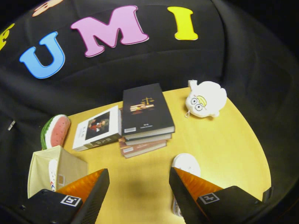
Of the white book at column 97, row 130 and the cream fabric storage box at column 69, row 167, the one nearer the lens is the cream fabric storage box.
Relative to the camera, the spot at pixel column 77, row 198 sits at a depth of 5.4 cm.
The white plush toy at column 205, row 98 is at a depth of 45.8 cm.
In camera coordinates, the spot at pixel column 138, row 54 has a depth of 63.6 cm.
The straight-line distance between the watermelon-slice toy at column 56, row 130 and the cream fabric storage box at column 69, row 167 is 33.6 cm.
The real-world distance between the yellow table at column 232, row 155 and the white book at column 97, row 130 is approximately 55.1 cm.
